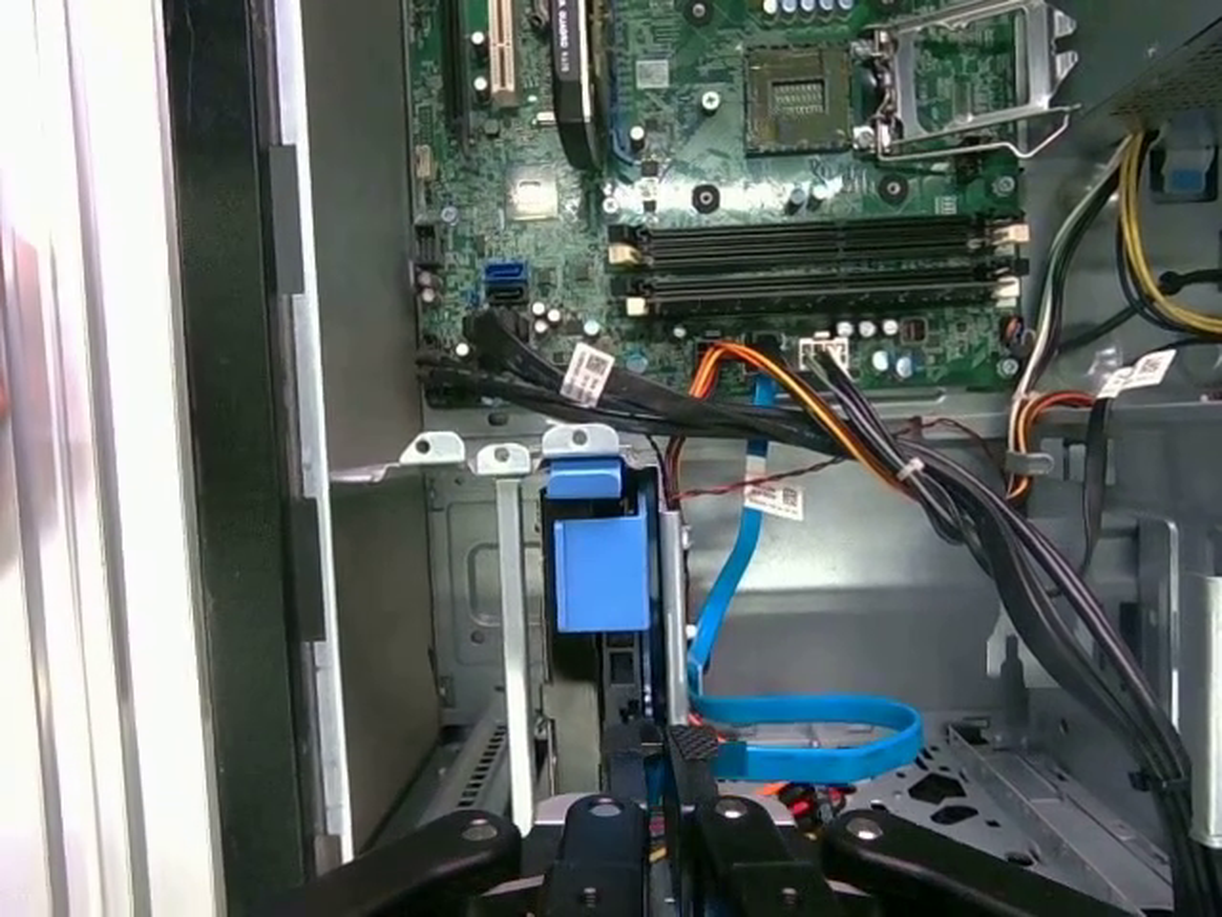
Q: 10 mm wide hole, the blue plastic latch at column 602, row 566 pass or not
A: no
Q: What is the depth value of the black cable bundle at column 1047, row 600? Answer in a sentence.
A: The camera is 214 mm from the black cable bundle at column 1047, row 600.
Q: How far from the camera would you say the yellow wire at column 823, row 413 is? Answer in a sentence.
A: Its depth is about 257 mm.
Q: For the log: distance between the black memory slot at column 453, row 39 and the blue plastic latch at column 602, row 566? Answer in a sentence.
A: It's about 240 mm.
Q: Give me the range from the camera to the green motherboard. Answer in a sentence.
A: It's 308 mm away.
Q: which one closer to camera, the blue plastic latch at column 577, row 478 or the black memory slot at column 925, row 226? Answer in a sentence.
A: I'd say the blue plastic latch.
